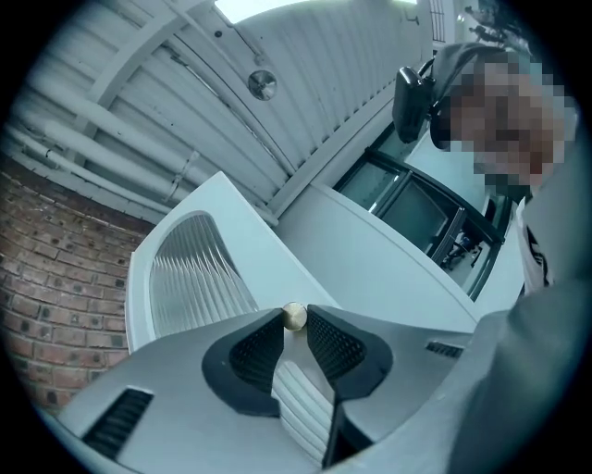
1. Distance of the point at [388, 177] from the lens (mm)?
1575
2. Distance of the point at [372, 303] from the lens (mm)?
1029
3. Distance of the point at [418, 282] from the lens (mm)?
909
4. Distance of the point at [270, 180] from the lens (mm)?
1528
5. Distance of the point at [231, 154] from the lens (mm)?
1071
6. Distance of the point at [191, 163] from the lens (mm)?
647
